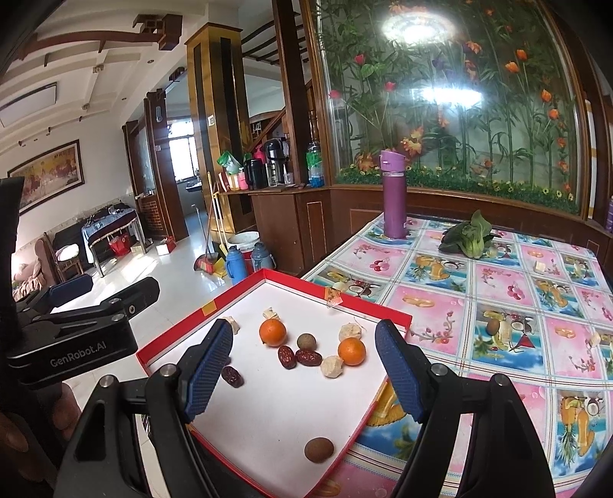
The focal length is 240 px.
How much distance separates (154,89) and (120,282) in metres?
2.800

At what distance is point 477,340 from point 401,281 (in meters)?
0.185

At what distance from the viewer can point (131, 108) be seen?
8.704 ft

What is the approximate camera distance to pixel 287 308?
35.3 centimetres

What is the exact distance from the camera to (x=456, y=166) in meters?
1.104

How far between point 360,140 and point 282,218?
30.45 inches

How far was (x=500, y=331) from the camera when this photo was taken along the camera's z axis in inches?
9.49

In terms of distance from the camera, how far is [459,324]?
0.918 ft

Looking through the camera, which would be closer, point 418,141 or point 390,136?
point 418,141

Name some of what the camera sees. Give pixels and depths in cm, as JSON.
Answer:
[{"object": "dull brown ball", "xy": [306, 341], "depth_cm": 26.6}, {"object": "tray", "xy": [345, 297], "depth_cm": 33.2}, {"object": "glossy fruit-print tablecloth", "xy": [498, 306], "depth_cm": 28.5}, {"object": "tall purple flask", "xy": [394, 195], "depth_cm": 54.0}]

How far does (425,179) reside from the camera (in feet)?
4.046

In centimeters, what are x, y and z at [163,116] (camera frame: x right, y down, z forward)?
(-213.8, -216.8, 263.8)

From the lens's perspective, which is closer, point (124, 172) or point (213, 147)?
point (213, 147)

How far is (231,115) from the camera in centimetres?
184.7

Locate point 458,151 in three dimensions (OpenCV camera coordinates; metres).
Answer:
(0.902, -0.626, 1.051)

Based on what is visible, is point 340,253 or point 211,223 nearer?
point 340,253

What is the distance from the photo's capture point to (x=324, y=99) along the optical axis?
1308mm

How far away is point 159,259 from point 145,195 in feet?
5.390
